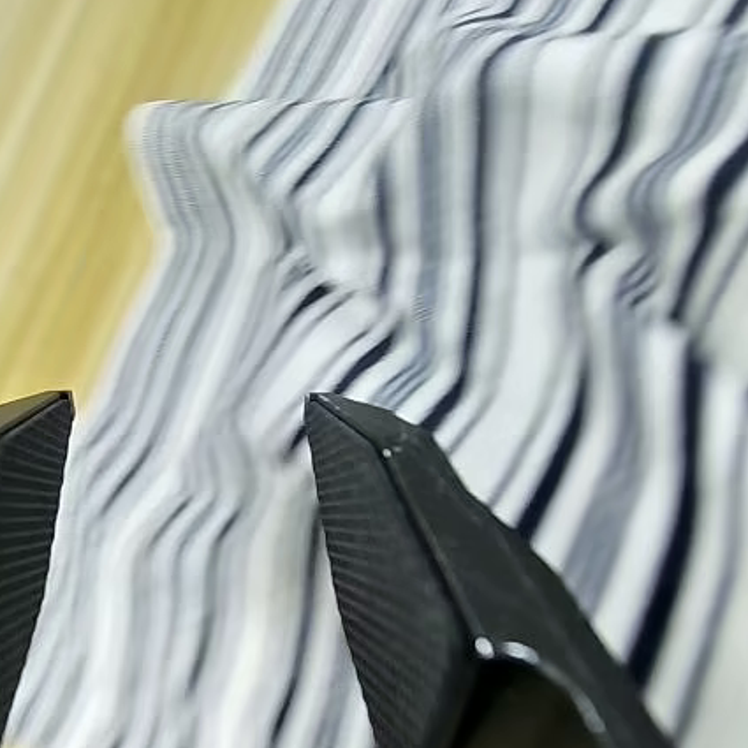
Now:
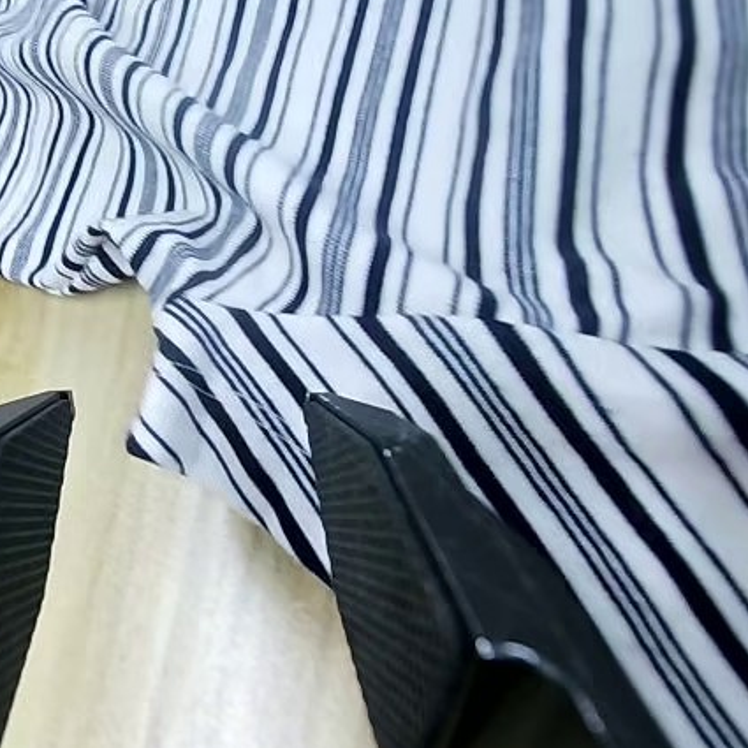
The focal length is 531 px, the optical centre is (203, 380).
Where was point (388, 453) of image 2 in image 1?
on the gripper
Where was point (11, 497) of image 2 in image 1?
on the gripper
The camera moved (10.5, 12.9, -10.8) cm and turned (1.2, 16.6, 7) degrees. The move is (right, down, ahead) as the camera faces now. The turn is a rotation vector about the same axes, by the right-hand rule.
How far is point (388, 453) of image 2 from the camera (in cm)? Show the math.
Match in image 1: it moves with the camera, so can't triangulate
Depth ~ 6.8 cm
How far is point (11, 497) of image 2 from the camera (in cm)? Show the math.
Match in image 1: it moves with the camera, so can't triangulate
Depth ~ 7.3 cm
